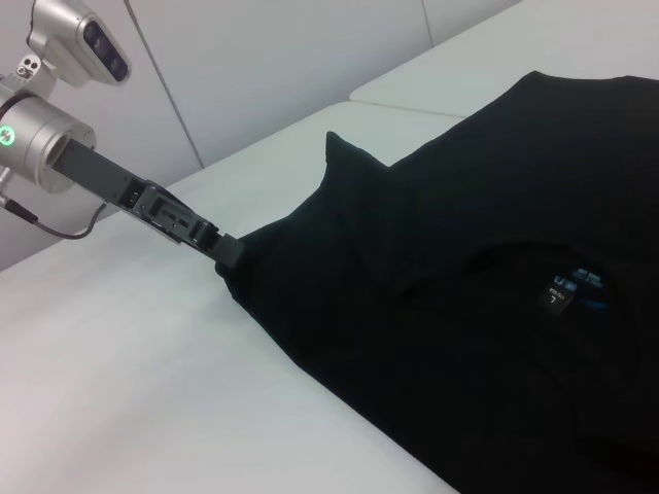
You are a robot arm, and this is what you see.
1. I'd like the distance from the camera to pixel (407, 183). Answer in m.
Roughly 0.546 metres.
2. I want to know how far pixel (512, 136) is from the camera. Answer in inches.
Approximately 22.2 inches.
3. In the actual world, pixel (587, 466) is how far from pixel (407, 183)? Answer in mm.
About 324 millimetres, straight-line.
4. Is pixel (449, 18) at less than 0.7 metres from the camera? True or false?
False
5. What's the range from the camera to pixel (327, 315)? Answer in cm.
Depth: 41.5 centimetres.
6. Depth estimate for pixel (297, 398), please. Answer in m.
0.357 metres or so.
